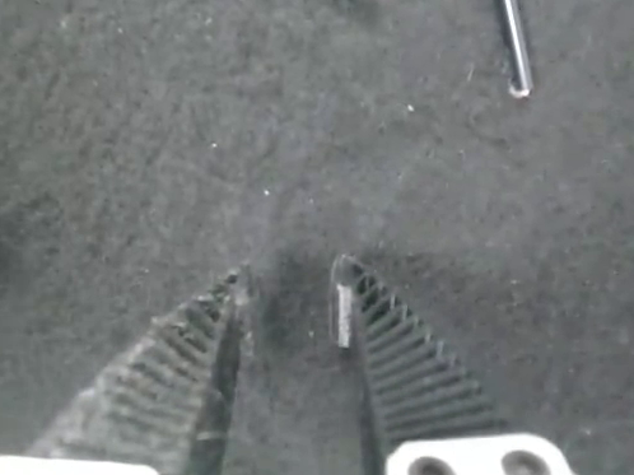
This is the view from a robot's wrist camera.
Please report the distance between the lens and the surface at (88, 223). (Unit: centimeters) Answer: About 13.0 centimeters.
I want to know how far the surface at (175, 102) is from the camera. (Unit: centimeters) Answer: About 12.6 centimeters.
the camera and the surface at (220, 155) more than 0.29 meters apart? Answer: No.
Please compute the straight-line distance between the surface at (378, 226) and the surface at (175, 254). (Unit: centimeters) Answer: About 4.7 centimeters.
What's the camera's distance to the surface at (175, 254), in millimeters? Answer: About 131 millimeters.
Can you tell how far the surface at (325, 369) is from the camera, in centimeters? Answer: About 13.6 centimeters.
